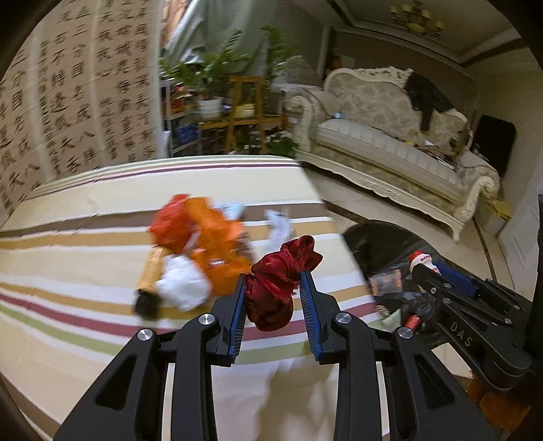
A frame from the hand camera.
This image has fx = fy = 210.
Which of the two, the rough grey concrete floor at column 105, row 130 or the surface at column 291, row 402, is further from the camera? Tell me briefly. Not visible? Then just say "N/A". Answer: N/A
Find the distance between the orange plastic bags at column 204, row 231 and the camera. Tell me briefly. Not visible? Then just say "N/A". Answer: I'd say 159mm.
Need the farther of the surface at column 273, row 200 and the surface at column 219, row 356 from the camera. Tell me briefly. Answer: It would be the surface at column 273, row 200.
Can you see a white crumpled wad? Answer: yep
